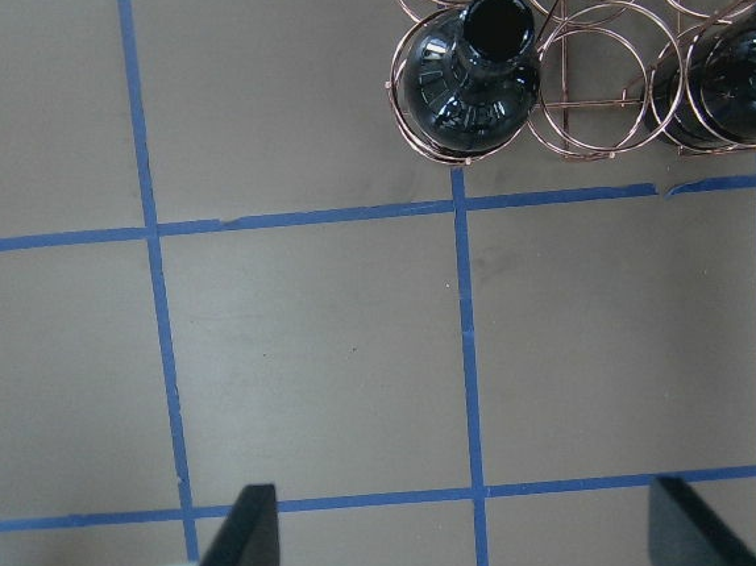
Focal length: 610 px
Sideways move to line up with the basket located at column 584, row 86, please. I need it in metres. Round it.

Right by 0.12 metres

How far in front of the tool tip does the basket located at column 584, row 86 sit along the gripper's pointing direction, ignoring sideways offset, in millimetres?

Approx. 321 millimetres

